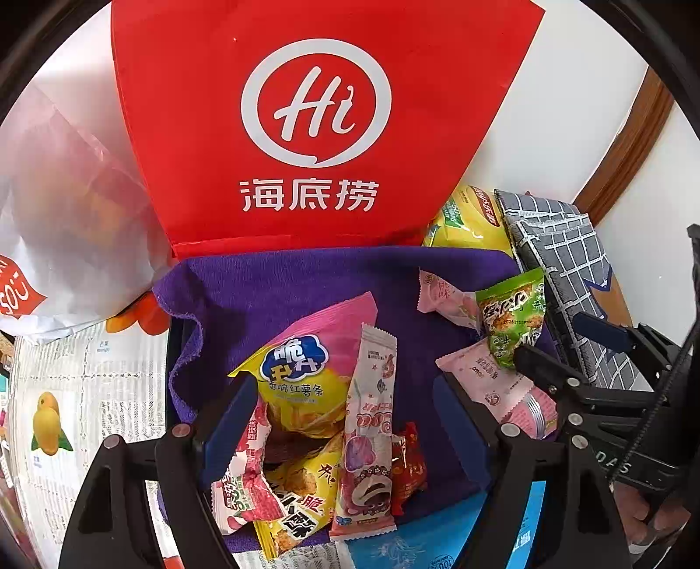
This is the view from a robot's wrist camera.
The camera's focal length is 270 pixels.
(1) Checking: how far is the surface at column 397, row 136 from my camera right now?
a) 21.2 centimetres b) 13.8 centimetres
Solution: b
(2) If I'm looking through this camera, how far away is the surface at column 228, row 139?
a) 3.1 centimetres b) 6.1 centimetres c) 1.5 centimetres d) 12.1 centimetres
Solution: d
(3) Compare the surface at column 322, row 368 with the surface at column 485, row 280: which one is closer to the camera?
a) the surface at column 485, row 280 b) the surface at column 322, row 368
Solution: b
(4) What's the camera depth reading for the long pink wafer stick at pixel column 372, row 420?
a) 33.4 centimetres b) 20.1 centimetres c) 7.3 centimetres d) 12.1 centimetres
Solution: d
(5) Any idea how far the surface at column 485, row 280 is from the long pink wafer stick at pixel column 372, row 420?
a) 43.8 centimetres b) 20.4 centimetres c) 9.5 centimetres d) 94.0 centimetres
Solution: b
